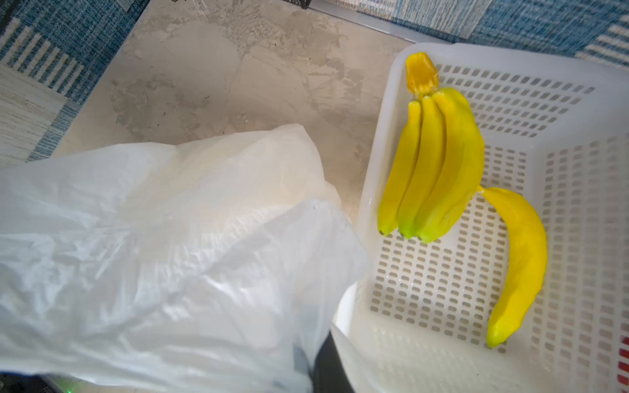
Can you work out the 3D position of the banana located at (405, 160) relative to the camera? Please use x right, y down, z forward and give the numbers in centimetres.
Answer:
11.2, -3.8, 26.2
